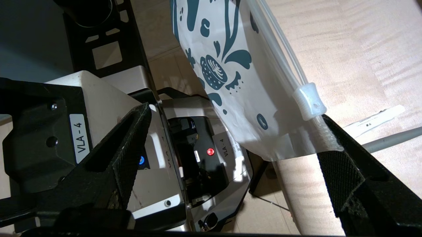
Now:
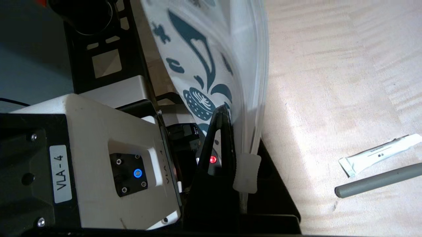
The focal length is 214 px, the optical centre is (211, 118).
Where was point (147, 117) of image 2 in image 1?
[149, 104]
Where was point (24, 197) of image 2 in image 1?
[49, 158]
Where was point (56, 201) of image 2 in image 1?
[77, 162]
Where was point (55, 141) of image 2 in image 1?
[74, 110]
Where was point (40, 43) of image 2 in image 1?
[36, 40]
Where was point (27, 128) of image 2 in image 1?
[49, 96]
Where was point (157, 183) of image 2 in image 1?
[160, 166]
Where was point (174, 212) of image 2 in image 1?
[177, 196]
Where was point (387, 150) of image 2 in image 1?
[374, 120]
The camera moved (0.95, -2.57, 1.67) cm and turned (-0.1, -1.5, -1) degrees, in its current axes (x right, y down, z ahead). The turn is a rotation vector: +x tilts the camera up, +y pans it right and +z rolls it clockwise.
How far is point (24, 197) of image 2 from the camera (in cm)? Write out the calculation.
Match in image 1: (49, 158)
Lens distortion: small
Without the rotation = (49, 158) rotated by (0.1, 1.5, 1) degrees = (57, 154)
Disparity in y = 154 - 197 = -43 px
Pixels from centre = 154 - 118 = 36 px
Depth = (focal length * move down - pixels from centre * move ahead) / disparity = (214 * (-2.57) - 36 * 1.67) / (-43) = (-549.98 - 60.12) / (-43) = -610.1 / (-43) = 14.2 cm
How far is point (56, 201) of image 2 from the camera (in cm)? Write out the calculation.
Match in image 1: (77, 162)
Lens distortion: small
Without the rotation = (77, 162) rotated by (0.1, 1.5, 1) degrees = (84, 159)
Disparity in y = 159 - 201 = -42 px
Pixels from centre = 159 - 118 = 41 px
Depth = (focal length * move down - pixels from centre * move ahead) / disparity = (214 * (-2.57) - 41 * 1.67) / (-42) = (-549.98 - 68.47) / (-42) = -618.45 / (-42) = 14.7 cm
